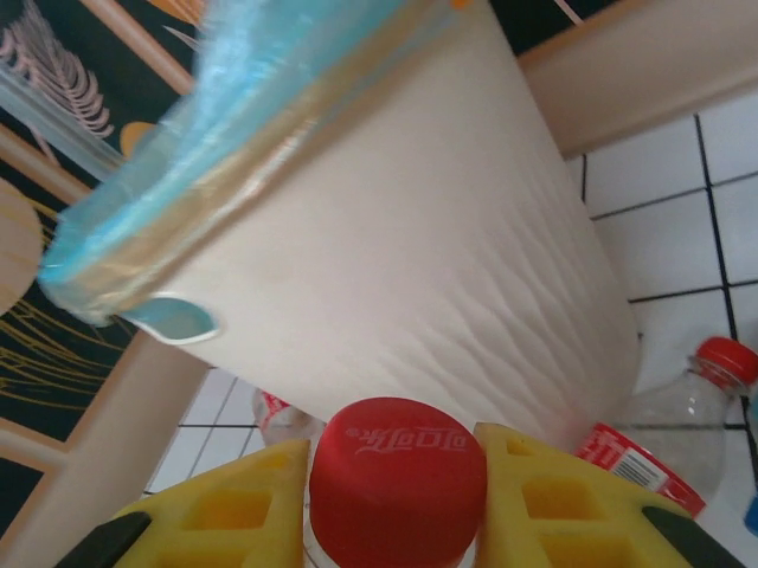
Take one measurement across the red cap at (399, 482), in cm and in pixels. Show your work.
Physical size ≈ 2.9 cm
Edges: (309, 482), (486, 482)
Size in the image = 486 − 309 = 177 px
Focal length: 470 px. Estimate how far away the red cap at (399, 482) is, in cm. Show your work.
Depth = focal length × physical size ÷ size in the image = 470 × 2.9 ÷ 177 = 7.7 cm
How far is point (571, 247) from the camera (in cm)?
24.4
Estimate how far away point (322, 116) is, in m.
0.141
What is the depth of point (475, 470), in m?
0.077
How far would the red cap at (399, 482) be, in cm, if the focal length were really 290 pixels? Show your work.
Depth = focal length × physical size ÷ size in the image = 290 × 2.9 ÷ 177 = 4.8 cm
